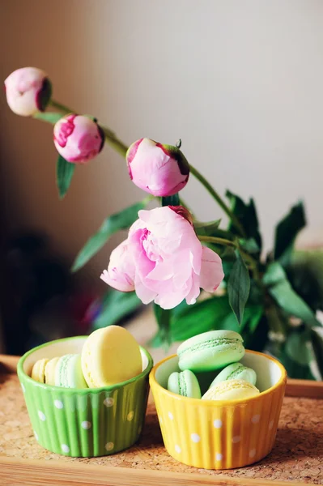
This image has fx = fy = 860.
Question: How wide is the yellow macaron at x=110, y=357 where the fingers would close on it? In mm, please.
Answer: Roughly 45mm.

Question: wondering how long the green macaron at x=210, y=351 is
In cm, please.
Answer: Maybe 4.5cm.

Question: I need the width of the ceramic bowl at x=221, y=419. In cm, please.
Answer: Just about 8.1cm.

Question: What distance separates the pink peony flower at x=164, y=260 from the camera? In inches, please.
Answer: Looks like 21.6in.

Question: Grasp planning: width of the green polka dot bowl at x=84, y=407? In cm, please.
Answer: Close to 8.8cm.

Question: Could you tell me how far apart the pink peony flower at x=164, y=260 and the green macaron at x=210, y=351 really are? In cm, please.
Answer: About 8.2cm apart.

